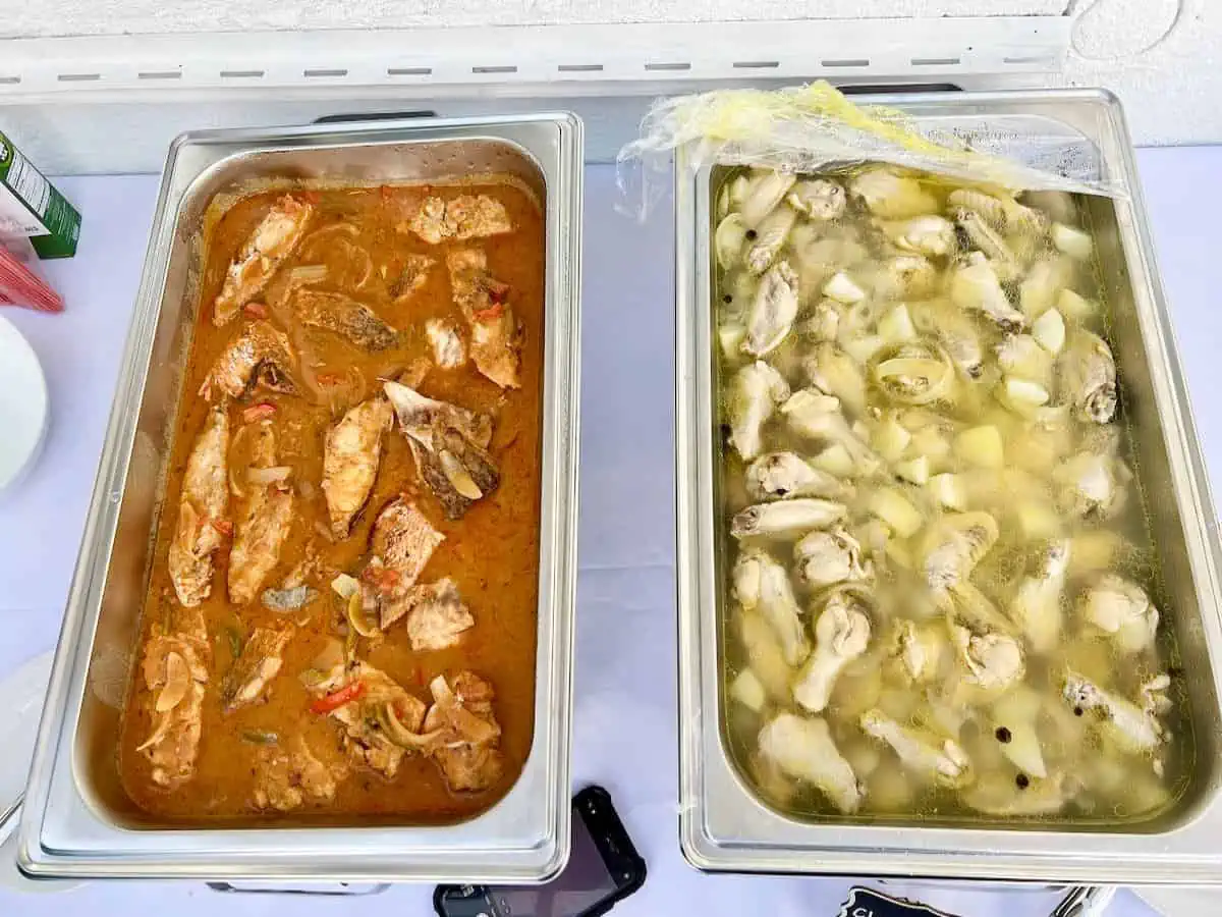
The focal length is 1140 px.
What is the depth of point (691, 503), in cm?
73.3
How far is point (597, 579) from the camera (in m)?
0.850
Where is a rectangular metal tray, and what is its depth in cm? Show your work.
Location: (128, 511)
Endpoints: (220, 872), (397, 126)
Size in pixels = √((397 − 220)² + (872 − 126)²) = 767 px
Actual size ≈ 50.3 cm
Distance from the camera = focal length × actual size ÷ size in pixels = 1140 × 50.3 ÷ 767 = 74.8 cm
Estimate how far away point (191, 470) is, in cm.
80.5
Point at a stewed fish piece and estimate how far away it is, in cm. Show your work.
Location: (202, 513)
Endpoints: (187, 605), (221, 405)
Size in pixels = √((221 − 187)² + (605 − 405)²) = 203 px
Actual size ≈ 14.1 cm
Distance from the camera = focal length × actual size ÷ size in pixels = 1140 × 14.1 ÷ 203 = 79.2 cm
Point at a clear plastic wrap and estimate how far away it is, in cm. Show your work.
Location: (835, 143)
Endpoints: (641, 132), (1120, 179)
Size in pixels = √((1120 − 641)² + (179 − 132)²) = 481 px
Actual size ≈ 34.9 cm
Distance from the camera = focal length × actual size ÷ size in pixels = 1140 × 34.9 ÷ 481 = 82.7 cm
